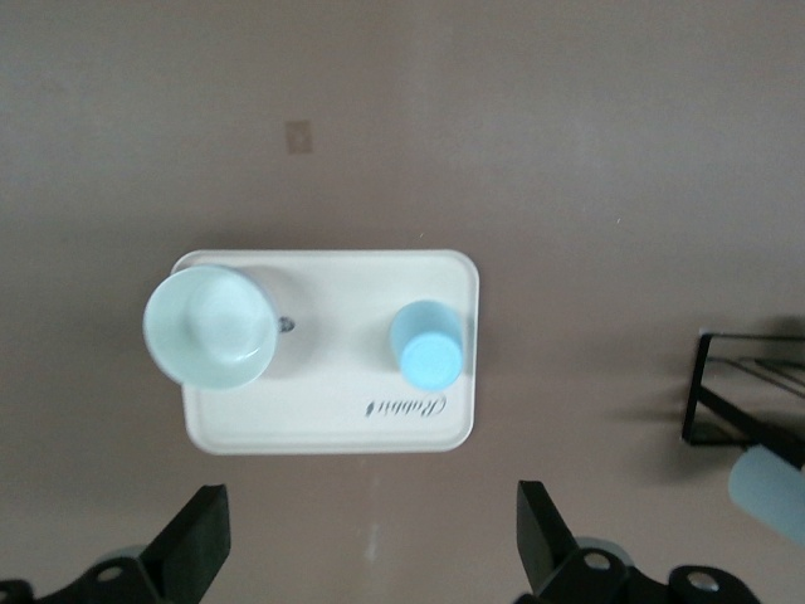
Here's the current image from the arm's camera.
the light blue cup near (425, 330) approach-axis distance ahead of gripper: 26.4 centimeters
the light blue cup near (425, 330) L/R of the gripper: right
